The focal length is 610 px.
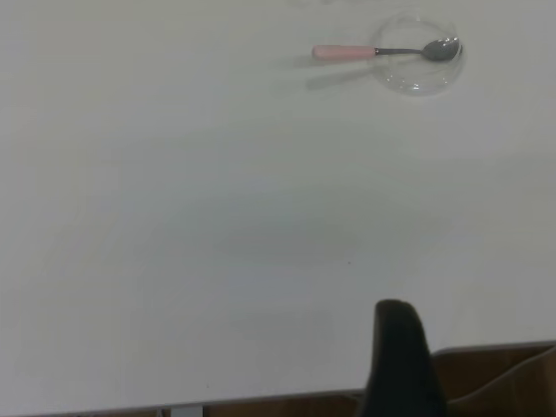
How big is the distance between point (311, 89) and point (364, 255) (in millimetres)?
170

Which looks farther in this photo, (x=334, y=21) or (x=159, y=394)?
(x=334, y=21)

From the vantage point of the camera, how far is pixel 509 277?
48.0 cm

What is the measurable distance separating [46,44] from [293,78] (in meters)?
0.241

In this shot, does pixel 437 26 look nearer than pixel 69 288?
No

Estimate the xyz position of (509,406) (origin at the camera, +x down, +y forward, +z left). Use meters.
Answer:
(0.386, 1.188, -0.450)

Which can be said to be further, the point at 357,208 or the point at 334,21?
the point at 334,21

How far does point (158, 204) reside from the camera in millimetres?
521

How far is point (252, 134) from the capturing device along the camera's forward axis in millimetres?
546

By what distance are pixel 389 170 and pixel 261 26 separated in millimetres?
198

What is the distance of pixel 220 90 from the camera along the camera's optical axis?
1.862 feet

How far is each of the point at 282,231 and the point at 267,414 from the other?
2.441 feet

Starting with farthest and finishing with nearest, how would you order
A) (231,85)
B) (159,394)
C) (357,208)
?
(231,85), (357,208), (159,394)

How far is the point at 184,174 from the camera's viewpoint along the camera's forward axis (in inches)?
20.94

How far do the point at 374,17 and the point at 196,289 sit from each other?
31.8cm

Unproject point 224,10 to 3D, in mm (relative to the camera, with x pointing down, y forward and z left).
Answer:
(-196, 608, 53)

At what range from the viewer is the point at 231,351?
0.467 m

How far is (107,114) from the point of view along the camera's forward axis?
561 mm

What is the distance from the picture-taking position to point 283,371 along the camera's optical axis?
1.506 ft

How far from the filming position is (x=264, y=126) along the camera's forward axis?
1.802ft

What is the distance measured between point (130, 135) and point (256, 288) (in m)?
0.184

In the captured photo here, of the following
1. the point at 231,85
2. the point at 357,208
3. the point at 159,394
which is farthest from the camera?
the point at 231,85

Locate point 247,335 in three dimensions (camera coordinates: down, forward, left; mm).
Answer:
(98, 471, 24)
